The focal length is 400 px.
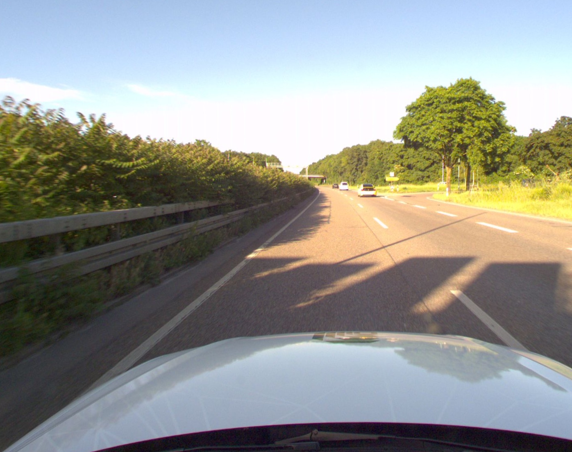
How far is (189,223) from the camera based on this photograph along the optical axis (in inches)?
371

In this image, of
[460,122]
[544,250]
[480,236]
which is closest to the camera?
[544,250]

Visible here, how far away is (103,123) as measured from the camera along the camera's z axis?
274 inches

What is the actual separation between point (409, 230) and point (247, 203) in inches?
212

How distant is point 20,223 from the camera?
16.5 ft

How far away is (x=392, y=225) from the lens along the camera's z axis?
46.8 ft

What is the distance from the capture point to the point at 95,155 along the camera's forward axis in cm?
727

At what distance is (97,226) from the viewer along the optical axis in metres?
5.98

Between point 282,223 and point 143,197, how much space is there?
8572mm

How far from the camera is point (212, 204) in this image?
1092 centimetres

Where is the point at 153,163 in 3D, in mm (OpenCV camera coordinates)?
(-2713, -1315, 8692)

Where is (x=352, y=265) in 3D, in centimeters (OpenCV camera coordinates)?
(129, 74, 757)

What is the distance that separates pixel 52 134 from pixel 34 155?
40 cm

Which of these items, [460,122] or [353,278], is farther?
[460,122]

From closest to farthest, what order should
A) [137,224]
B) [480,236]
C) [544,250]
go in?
[137,224]
[544,250]
[480,236]

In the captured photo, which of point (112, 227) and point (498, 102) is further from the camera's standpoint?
point (498, 102)

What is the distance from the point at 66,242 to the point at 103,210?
900 mm

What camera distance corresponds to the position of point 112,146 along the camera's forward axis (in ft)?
23.2

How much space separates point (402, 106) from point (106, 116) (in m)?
39.5

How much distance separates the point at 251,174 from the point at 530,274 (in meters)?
9.53

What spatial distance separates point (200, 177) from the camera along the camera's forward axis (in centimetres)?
965

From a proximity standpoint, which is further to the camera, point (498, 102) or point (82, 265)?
point (498, 102)

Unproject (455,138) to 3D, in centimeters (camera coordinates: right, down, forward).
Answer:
(1756, -885, 3828)
